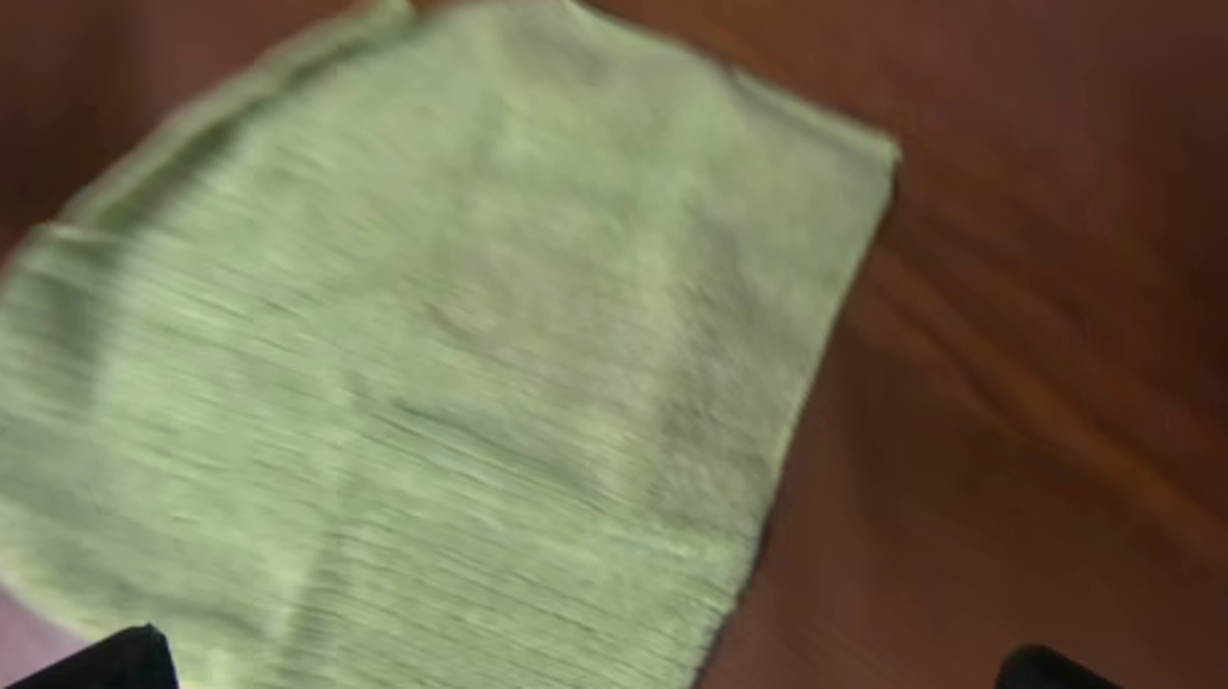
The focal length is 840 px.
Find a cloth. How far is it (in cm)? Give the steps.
Location: (358, 423)
Opposite edges: (80, 199), (761, 521)
Apparent size = sqrt((761 - 80)**2 + (521 - 199)**2) = 753 px
Physical size ~ 29.2 cm
Distance = focal length * physical size / apparent size = 840 * 29.2 / 753 = 32.6 cm
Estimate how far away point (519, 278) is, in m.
0.32
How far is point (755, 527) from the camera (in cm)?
30.4
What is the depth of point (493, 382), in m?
0.32
